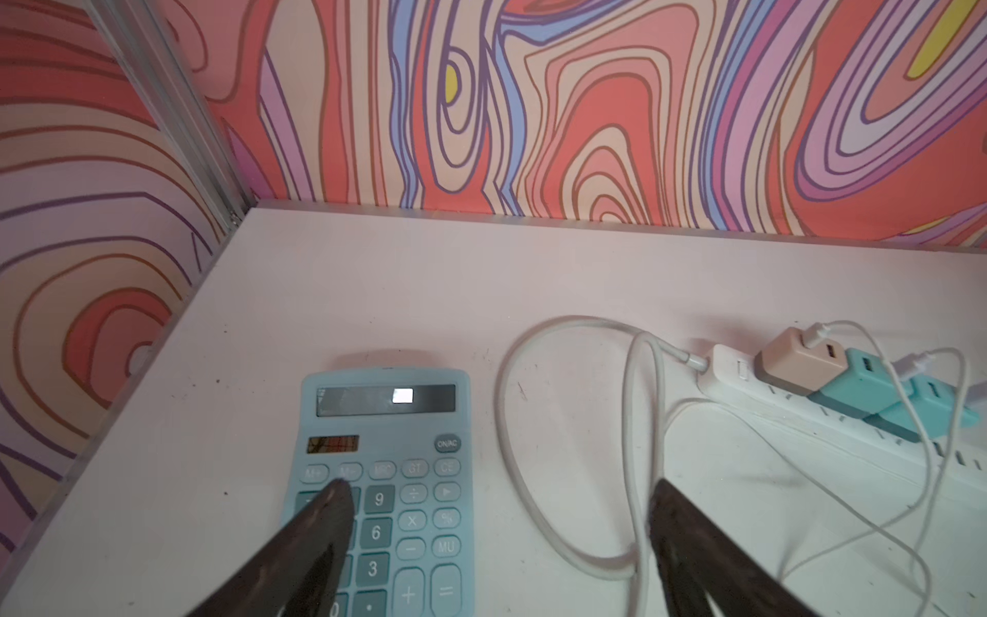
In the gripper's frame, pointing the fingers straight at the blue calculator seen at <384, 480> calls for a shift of 3 inches left and 4 inches down.
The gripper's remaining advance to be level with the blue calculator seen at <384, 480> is 4 inches.
